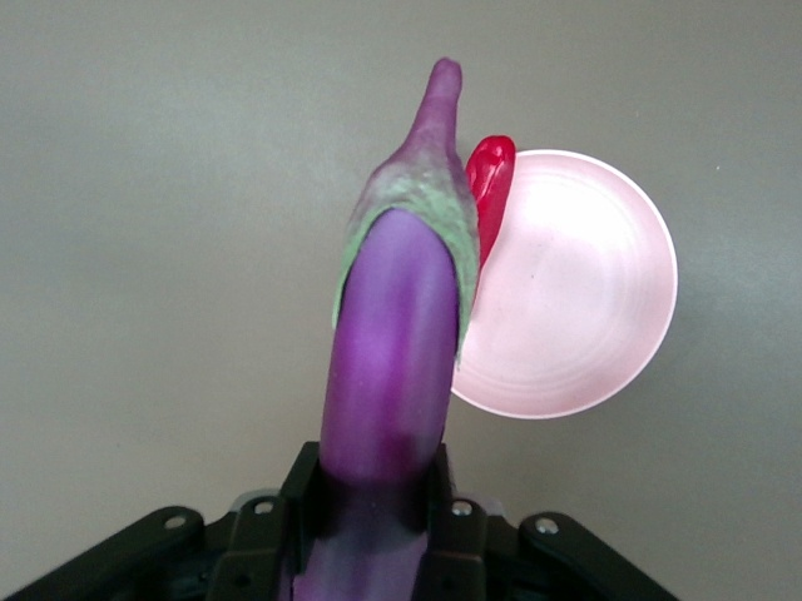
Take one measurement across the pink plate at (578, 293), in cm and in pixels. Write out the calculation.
Real span ≈ 18.8 cm
Edges: (539, 417), (614, 169)
Apparent span = √((614 − 539)² + (417 − 169)²) = 259 px
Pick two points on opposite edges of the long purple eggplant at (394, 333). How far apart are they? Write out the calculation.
Real span ≈ 3.0 cm
Edges: (336, 323), (458, 344)
Apparent span = √((458 − 336)² + (344 − 323)²) = 124 px
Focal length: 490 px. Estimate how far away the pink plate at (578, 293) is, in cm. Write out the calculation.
Depth = focal length × real span ÷ apparent span = 490 × 18.8 ÷ 259 = 35.6 cm
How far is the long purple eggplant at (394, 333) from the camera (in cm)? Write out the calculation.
Depth = focal length × real span ÷ apparent span = 490 × 3.0 ÷ 124 = 11.9 cm
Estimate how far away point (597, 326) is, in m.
0.37
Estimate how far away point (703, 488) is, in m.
0.40
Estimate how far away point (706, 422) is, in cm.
38.9
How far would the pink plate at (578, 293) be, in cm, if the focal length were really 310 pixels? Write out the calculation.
Depth = focal length × real span ÷ apparent span = 310 × 18.8 ÷ 259 = 22.5 cm
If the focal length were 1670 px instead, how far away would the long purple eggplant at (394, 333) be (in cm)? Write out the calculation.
Depth = focal length × real span ÷ apparent span = 1670 × 3.0 ÷ 124 = 40.4 cm
